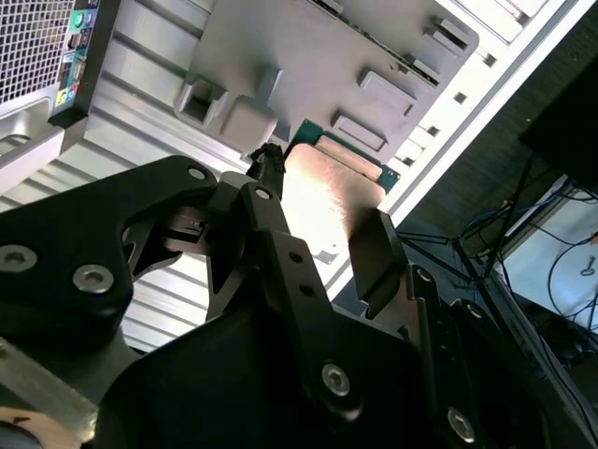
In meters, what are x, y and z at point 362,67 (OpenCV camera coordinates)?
(0.059, -0.142, 0.341)

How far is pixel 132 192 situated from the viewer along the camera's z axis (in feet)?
0.30

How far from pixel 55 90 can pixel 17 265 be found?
31.3cm

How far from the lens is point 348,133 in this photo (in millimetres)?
364

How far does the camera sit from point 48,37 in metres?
0.26

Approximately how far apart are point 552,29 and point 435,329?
1.195 ft

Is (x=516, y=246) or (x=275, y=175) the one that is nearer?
(x=275, y=175)

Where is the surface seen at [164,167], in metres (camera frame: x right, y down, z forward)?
(-0.038, -0.015, 0.105)

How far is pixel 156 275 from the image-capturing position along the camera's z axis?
48.9cm

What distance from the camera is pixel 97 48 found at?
1.061ft

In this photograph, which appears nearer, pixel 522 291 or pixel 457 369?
pixel 457 369

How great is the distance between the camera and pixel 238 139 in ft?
0.77

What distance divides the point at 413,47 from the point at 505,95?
10.9cm

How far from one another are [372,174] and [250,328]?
0.09 metres

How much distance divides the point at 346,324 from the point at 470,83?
1.133 feet

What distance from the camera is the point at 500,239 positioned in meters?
1.17

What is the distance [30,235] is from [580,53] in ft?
4.73

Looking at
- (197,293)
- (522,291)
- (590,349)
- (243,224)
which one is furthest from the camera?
(590,349)

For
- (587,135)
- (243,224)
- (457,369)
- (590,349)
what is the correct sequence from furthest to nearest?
(590,349) > (587,135) > (243,224) > (457,369)

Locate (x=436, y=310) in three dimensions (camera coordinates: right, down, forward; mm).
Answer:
(38, 24, 101)

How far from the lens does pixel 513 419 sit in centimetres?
8.8

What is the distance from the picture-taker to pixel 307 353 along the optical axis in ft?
0.22
